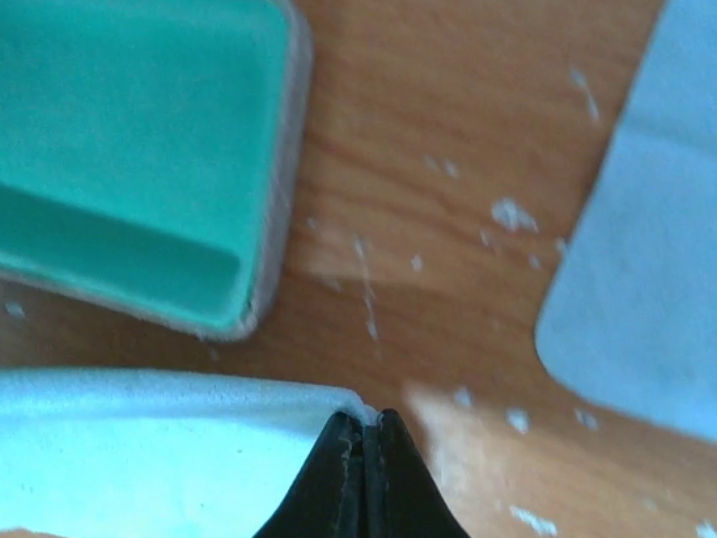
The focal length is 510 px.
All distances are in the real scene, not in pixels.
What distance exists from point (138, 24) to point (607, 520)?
14.5cm

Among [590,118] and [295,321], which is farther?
[295,321]

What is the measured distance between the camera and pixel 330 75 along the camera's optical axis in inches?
4.01

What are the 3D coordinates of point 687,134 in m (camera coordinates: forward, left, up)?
(0.091, -0.060, 0.024)

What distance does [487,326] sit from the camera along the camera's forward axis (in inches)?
4.20

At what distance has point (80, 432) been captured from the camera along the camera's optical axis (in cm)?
11.3

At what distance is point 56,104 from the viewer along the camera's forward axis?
114 millimetres

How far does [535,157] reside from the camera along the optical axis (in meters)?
0.098

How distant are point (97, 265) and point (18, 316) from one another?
0.137ft

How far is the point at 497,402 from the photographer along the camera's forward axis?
110 mm

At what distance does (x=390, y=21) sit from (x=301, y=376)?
7.8 cm

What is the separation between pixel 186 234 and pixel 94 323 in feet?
0.121

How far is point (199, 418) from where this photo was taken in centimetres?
10.4

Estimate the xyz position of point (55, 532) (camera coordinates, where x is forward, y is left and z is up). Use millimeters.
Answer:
(134, 79, -69)

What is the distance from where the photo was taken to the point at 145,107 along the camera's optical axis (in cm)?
10.9

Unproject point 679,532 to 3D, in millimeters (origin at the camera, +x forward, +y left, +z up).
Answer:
(108, -68, -55)

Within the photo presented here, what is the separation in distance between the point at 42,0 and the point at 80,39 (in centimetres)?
1.2

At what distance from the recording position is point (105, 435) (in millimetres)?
113

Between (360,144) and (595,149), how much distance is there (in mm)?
45
